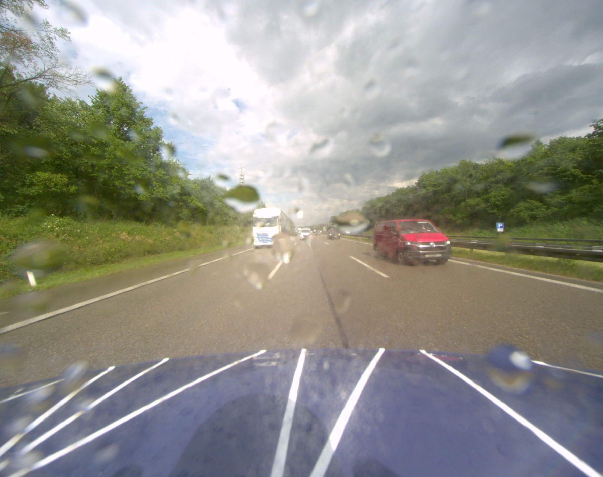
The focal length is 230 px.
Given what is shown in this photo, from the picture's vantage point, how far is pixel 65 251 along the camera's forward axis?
11664 mm

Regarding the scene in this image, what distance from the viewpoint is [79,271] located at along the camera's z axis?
1140 centimetres

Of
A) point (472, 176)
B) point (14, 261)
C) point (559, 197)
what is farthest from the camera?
point (472, 176)

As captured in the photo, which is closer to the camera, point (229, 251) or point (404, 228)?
point (404, 228)

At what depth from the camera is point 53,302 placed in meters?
6.21

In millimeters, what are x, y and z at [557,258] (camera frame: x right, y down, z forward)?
(7943, 604, 7048)

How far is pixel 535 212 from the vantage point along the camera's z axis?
3407 centimetres

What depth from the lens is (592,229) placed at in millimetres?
25644

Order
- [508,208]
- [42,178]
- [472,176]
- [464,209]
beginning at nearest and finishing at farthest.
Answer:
[42,178] < [508,208] < [464,209] < [472,176]

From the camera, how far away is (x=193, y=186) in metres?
33.7

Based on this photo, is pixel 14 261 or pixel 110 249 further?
pixel 110 249

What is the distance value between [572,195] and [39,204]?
5363 cm

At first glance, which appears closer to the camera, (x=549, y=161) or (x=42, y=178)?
(x=42, y=178)

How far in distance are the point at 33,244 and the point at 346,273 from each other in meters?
13.8

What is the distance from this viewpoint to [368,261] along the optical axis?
459 inches

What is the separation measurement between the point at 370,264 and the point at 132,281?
9714 millimetres

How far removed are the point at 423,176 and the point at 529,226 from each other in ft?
147

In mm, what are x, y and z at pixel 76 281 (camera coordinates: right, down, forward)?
(-8589, 1626, 8974)

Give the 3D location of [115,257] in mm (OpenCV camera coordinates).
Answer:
(-10908, 1097, 13676)

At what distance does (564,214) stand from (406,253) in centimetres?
3747

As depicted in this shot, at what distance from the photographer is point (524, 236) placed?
33.2 m

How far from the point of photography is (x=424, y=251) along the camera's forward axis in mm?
9713

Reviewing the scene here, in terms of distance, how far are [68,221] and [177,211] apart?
13.9 metres
